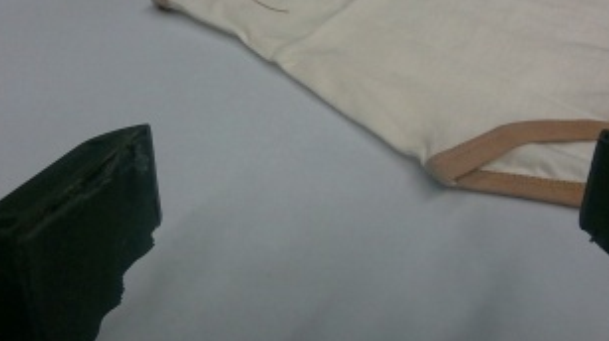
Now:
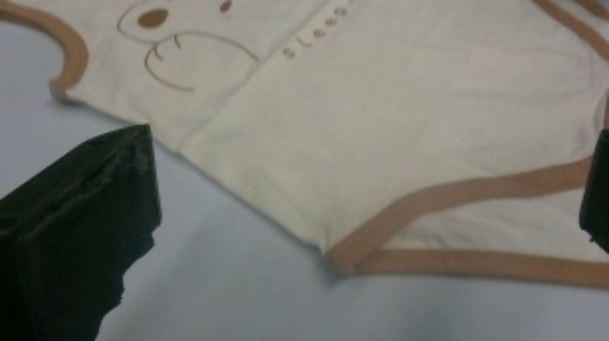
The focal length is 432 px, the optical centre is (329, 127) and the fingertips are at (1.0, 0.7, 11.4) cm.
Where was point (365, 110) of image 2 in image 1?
[466, 46]
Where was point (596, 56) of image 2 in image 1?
out of view
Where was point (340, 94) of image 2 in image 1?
[438, 30]
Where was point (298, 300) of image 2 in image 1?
[394, 202]
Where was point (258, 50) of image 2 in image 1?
out of view
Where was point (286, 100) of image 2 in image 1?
[382, 29]
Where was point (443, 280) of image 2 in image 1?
[549, 207]
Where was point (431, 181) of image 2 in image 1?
[537, 116]
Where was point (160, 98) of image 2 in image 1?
[255, 14]
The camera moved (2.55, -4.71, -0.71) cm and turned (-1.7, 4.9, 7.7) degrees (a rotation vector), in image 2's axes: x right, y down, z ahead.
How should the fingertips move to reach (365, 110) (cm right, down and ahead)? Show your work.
Match in image 1: (466, 46)
Lens distortion: small
Without the rotation = (466, 46) rotated by (1.7, -4.9, -7.7) degrees = (415, 20)
Shift in y = 20 - 110 = -90 px
Pixels from centre = 20 - 127 = -107 px
Depth = (focal length * move down - pixels from centre * move ahead) / shift = (432 * (-4.71) - (-107) * (-0.71)) / (-90) = (-2034.72 - 75.97) / (-90) = -2110.69 / (-90) = 23.5 cm
Right of the camera = (x - centre x) * depth / focal length = (365 - 329) * 23.5 / 432 = 2.0 cm
Down from the camera = (y - centre y) * depth / focal length = (110 - 127) * 23.5 / 432 = -0.9 cm
Offset = (right, down, depth) - fingertips = (2.0, -0.9, 23.5) - (1.0, 0.7, 11.4) = (1.0, -1.6, 12.1) cm
Is that point where the fingertips would close? no
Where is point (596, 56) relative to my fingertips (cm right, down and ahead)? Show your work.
Match in image 1: out of view, so can't triangulate
Estimated depth ≈ 25.9 cm
Right of the camera = (x - centre x) * depth / focal length = (596 - 329) * 25.9 / 432 = 16.0 cm
Down from the camera = (y - centre y) * depth / focal length = (56 - 127) * 25.9 / 432 = -4.3 cm
Offset = (right, down, depth) - fingertips = (16.0, -4.3, 25.9) - (1.0, 0.7, 11.4) = (15.0, -5.0, 14.5) cm
Is that point where the fingertips would close? no
